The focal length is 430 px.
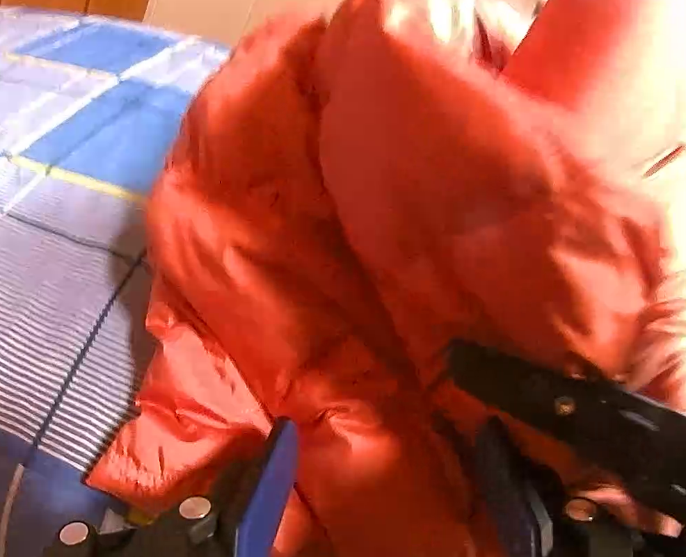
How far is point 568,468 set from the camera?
0.08m

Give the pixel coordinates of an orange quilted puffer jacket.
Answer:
(386,247)

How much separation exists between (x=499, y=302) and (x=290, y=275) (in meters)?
0.07

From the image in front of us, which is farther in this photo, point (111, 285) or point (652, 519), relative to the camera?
point (111, 285)

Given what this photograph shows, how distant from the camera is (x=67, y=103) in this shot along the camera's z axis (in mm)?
276

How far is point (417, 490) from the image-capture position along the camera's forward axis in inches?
4.17

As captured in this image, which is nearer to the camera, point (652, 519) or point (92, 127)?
point (652, 519)

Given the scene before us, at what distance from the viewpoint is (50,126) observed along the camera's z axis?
24.9 centimetres

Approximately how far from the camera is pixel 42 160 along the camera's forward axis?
0.22 meters

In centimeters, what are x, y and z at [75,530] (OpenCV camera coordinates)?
(-5.6, 4.8, 6.3)

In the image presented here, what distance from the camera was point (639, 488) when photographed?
6.1cm

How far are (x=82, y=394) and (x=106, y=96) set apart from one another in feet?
0.90

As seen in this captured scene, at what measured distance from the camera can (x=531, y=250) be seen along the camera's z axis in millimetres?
86

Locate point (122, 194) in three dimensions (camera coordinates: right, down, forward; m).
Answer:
(-0.129, -0.052, 0.226)

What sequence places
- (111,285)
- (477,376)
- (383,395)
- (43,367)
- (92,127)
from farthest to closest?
(92,127), (111,285), (43,367), (383,395), (477,376)

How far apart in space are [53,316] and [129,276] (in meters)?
0.04

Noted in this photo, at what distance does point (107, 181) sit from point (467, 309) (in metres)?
0.23

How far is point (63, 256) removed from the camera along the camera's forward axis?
0.18 meters
